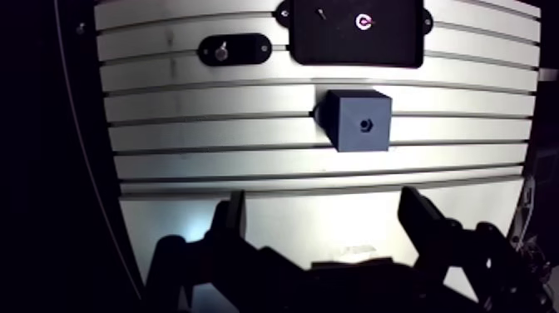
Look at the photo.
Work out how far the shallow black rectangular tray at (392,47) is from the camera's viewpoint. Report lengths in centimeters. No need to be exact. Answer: 43cm
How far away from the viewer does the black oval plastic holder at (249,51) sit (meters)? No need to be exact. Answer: 0.43m
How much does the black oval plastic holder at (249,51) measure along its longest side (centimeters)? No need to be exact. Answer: 11cm
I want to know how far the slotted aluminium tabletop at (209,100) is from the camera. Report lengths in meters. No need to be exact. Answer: 0.46m
